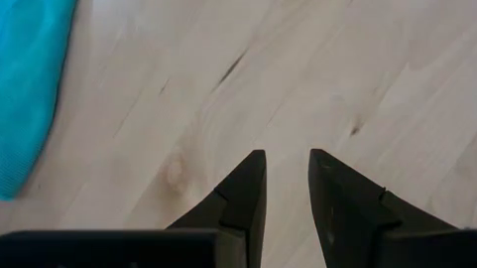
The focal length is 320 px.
<question>Still short of the turquoise towel at pixel (2, 77) after the jaws advance 20 cm straight ahead?</question>
<answer>No.</answer>
<question>Is the turquoise towel at pixel (2, 77) right of the gripper or left of it?</question>
<answer>Left.</answer>
